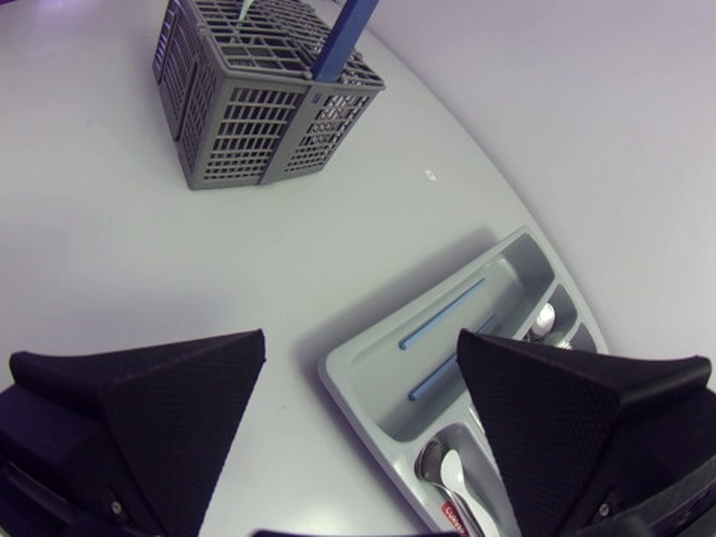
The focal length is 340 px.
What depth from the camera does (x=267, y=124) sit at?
0.22 m

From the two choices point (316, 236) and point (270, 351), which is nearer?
point (270, 351)

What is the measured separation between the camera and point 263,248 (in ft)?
0.86

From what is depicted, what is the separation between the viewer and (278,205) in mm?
293

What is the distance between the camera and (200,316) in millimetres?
210

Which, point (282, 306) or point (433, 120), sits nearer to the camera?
point (282, 306)

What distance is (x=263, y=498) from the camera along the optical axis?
17.0 cm

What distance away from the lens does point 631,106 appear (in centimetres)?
41.2

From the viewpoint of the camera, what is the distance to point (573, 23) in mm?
420

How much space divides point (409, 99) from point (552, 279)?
1.372 feet

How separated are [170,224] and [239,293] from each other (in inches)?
2.97

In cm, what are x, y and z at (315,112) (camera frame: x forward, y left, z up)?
(23.1, 3.2, 11.5)

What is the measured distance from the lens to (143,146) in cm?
24.2

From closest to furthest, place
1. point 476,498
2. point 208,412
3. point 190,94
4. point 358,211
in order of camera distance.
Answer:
point 208,412 → point 190,94 → point 476,498 → point 358,211

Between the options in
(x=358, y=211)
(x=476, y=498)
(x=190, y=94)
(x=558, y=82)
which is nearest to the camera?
(x=190, y=94)

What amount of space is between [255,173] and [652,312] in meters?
0.73

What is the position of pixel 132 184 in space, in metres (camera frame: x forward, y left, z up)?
(0.222, 0.181, 0.065)

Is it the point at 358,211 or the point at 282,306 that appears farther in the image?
the point at 358,211

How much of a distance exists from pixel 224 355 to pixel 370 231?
273 millimetres

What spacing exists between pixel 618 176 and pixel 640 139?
0.292ft

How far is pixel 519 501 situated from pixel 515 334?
0.25m

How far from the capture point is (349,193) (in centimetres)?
35.2

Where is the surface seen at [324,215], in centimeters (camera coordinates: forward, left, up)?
(31.6, 3.2, 5.0)
